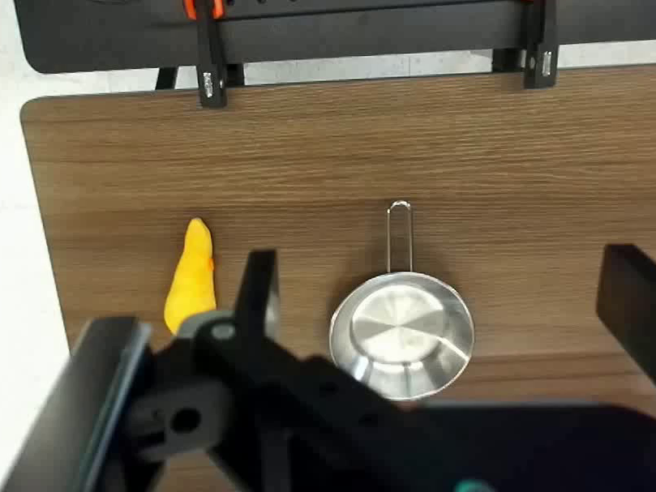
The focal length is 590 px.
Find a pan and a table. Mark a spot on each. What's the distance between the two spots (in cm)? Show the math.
Pan: pixel (402, 333), depth ≈ 58.5 cm
Table: pixel (323, 160), depth ≈ 53.4 cm
Difference across the image ≈ 18.3 cm
Depth difference = 58.5 - 53.4 = 5.1 cm
Total distance = √(difference across the image² + depth difference²) = √(18.3² + 5.1²) = 19.0 cm
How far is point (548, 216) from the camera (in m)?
0.552
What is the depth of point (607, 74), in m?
0.506
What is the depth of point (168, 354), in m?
0.117
